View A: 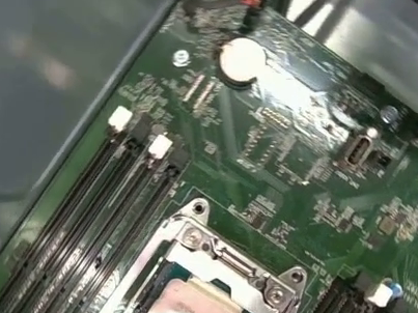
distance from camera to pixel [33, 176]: 17.0 centimetres
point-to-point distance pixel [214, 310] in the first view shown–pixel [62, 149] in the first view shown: 9.8 centimetres
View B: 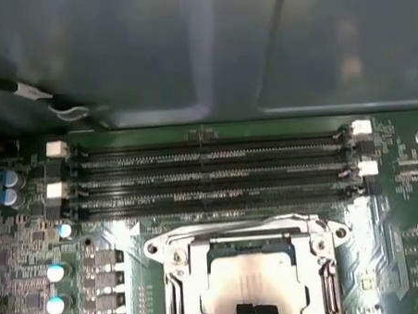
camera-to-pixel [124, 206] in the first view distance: 18.4 centimetres
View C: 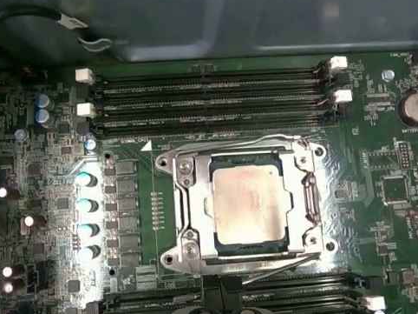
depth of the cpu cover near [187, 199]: 19.6 centimetres
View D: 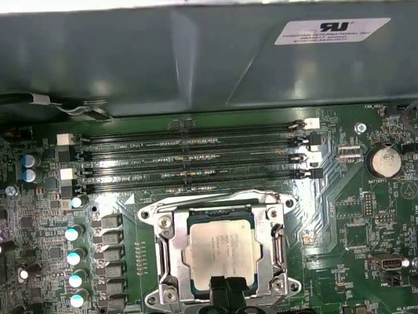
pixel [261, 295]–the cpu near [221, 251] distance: 3.9 centimetres
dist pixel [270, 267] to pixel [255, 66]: 13.0 centimetres
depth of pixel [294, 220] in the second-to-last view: 19.6 centimetres
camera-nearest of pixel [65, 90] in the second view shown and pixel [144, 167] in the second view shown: pixel [65, 90] in the second view shown
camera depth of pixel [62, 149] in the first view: 18.1 centimetres
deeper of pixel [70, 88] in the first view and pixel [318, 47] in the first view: pixel [318, 47] in the first view
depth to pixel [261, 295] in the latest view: 19.4 centimetres
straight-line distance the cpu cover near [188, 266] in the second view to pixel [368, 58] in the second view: 12.0 centimetres
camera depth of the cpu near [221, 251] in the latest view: 19.2 centimetres
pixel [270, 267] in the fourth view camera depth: 19.5 centimetres
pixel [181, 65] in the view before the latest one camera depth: 21.2 centimetres
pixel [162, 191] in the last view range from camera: 19.8 centimetres
